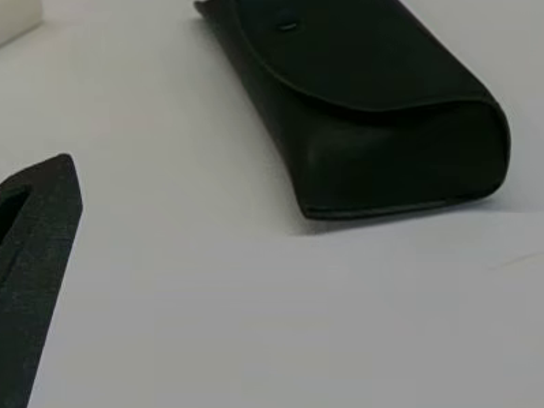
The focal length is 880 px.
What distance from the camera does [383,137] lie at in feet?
0.925

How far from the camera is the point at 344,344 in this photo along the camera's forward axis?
0.248 m

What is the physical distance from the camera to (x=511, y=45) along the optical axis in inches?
14.99

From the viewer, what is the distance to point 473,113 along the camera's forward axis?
28.2cm

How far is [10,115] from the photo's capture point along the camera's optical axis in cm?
35.5

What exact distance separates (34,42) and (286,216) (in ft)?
0.569

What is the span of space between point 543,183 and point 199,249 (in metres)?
0.121

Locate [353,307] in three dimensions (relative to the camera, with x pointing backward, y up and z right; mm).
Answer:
(-260, -31, 25)

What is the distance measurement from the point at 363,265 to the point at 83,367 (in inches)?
3.51

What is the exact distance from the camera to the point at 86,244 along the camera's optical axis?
0.290 metres

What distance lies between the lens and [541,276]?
10.44 inches

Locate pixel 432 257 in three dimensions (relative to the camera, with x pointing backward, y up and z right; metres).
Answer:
(-0.275, -0.017, 0.051)

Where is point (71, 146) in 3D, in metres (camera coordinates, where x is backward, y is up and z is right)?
(-0.335, 0.021, -0.074)

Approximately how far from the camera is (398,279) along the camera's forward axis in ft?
0.880

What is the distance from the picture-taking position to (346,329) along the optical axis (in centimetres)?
25.3

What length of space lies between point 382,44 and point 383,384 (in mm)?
129

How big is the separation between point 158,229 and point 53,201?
180 mm
